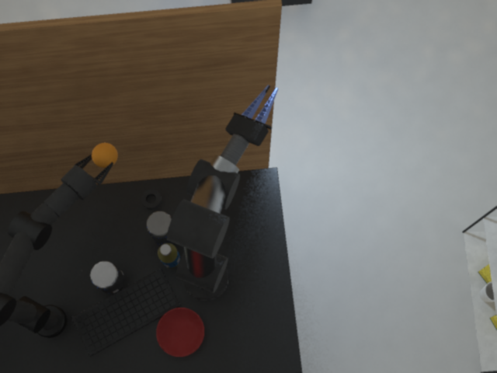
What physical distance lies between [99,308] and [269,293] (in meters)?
0.515

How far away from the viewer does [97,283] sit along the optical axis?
1794 millimetres

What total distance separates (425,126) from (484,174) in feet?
1.081

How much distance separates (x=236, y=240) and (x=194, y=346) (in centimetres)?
34.5

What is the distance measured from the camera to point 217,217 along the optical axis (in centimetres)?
141.5

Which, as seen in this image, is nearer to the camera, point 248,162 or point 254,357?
point 254,357

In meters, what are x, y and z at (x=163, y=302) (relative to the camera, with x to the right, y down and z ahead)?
(-0.255, 0.348, 1.862)

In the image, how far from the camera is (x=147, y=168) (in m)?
2.472

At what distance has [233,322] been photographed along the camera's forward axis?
1.860 metres

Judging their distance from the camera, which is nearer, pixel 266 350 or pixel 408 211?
pixel 266 350

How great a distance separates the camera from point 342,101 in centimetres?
284.7

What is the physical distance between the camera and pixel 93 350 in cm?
182.0

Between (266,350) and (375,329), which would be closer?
(266,350)

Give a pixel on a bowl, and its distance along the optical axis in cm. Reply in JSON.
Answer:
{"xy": [180, 332], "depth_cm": 184.8}

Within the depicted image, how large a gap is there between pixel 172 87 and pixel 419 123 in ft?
4.544

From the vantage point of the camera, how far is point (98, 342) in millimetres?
1827

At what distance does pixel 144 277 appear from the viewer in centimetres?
188.9

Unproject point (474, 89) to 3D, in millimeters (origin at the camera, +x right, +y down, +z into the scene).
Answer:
(1039, -445, 2863)
